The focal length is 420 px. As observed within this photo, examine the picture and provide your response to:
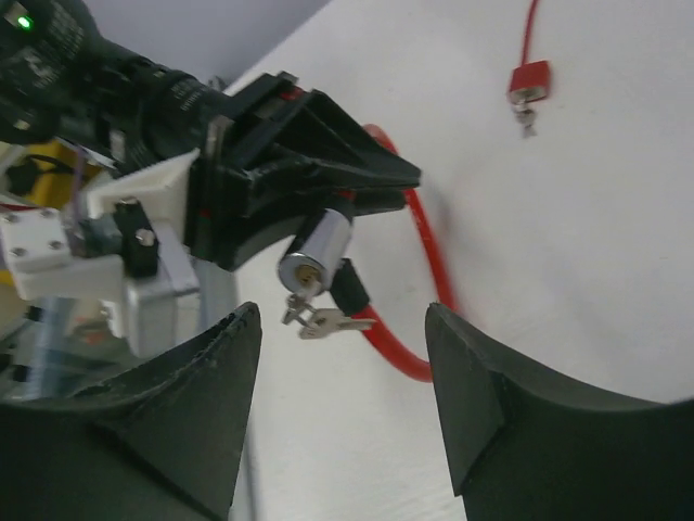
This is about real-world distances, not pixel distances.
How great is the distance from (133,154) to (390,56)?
1.392 feet

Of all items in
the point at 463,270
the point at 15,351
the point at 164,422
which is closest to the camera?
the point at 164,422

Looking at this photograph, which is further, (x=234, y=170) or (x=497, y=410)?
(x=234, y=170)

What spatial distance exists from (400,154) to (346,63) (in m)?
0.215

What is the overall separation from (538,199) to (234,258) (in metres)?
0.266

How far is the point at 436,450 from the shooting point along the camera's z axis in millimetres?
316

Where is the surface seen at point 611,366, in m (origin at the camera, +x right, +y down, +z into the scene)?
(0.174, 0.068, 0.277)

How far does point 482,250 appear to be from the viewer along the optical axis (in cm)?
36.2

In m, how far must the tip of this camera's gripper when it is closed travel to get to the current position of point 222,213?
0.078

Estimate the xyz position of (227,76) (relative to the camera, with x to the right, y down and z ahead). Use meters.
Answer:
(-0.241, -0.370, 0.830)

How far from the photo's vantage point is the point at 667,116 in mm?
322

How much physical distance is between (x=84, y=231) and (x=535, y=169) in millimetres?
344

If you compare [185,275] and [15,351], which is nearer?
[185,275]

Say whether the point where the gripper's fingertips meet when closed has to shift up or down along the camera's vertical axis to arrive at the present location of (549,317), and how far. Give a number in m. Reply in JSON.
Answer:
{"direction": "down", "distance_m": 0.022}

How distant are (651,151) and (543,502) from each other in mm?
342

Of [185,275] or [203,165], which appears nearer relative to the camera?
[185,275]

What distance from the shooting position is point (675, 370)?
258 millimetres

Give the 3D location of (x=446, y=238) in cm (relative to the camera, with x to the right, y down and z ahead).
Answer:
(8.9, -2.3, 38.7)

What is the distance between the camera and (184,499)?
0.082 meters

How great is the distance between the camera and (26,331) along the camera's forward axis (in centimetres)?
82.2

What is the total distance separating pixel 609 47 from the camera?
14.69 inches

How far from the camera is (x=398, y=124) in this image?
0.482m

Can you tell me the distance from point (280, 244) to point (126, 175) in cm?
29.1

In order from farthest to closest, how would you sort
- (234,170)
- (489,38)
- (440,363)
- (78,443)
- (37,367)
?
(37,367), (489,38), (234,170), (440,363), (78,443)

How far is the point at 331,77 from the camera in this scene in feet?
1.957

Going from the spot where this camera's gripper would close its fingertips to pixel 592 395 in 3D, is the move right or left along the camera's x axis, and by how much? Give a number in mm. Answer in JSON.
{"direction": "right", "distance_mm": 44}

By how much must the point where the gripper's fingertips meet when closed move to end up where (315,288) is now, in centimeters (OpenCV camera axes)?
(-1.3, -0.7, 3.0)
